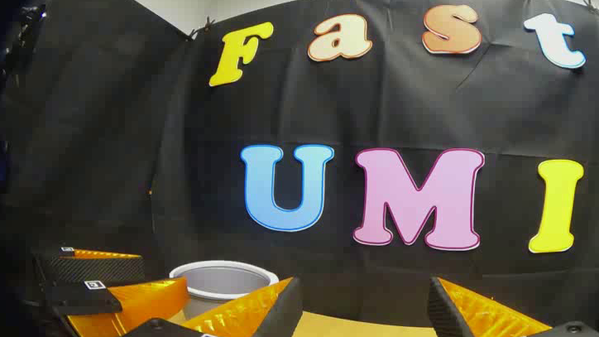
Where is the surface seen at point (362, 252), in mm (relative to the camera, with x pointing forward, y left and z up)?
(683, -166, -267)

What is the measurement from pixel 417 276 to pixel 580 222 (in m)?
0.502

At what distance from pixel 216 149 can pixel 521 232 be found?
101.7cm

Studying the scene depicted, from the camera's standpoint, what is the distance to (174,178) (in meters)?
0.994

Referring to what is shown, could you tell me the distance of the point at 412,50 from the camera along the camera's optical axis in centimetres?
66.3

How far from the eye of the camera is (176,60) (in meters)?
1.068

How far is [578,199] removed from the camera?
39.1cm

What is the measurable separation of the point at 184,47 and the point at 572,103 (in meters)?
1.556

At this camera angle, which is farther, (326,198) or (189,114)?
(189,114)

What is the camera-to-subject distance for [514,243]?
0.482 meters

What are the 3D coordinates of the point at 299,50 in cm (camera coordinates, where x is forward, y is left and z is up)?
(84.9, 1.9, 46.4)

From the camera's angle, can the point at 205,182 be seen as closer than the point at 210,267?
No

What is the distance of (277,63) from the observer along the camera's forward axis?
2.860ft

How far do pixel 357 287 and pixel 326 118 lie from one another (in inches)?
22.53

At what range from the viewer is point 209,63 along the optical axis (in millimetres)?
1023

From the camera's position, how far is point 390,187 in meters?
0.657

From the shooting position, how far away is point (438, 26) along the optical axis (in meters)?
0.631

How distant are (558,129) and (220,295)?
0.891 meters

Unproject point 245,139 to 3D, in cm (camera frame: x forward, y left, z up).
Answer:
(89.0, 18.8, 11.0)

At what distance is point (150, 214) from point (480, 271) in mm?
1215
